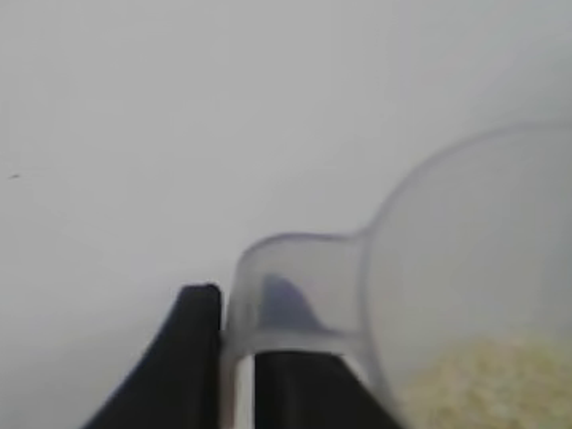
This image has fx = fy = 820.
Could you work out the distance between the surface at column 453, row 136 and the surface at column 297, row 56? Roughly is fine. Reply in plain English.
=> In the real scene, the surface at column 453, row 136 and the surface at column 297, row 56 are separated by 6 centimetres, point to point.
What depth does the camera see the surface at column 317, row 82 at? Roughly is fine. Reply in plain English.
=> The range from the camera to the surface at column 317, row 82 is 26 centimetres.
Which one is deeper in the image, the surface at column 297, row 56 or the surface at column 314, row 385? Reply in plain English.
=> Of the pair the surface at column 314, row 385 and the surface at column 297, row 56, the one farther out is the surface at column 297, row 56.
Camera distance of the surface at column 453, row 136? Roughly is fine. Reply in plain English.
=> From the lens, the surface at column 453, row 136 is about 24 centimetres away.
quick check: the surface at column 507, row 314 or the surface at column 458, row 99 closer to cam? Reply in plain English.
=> Comparing how far the surface at column 507, row 314 and the surface at column 458, row 99 are from the camera, the nearer is the surface at column 507, row 314.
